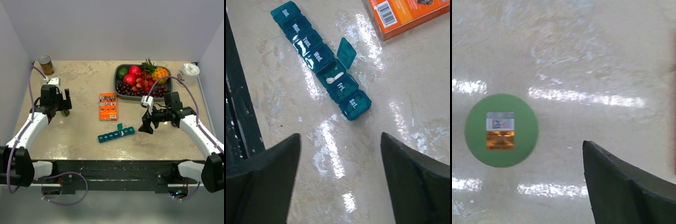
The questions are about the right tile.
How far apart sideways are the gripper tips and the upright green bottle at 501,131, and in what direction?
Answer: Left by 9 mm.
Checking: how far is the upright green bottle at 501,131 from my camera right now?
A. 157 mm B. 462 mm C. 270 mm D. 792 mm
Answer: A.
